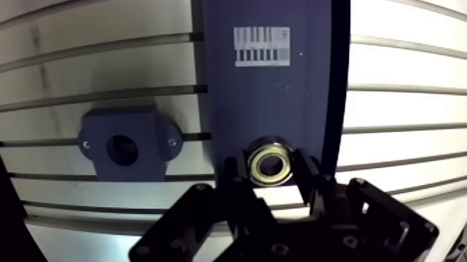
In the real world, the longest dimension of the barcode label at (262,46) is about 5 cm.
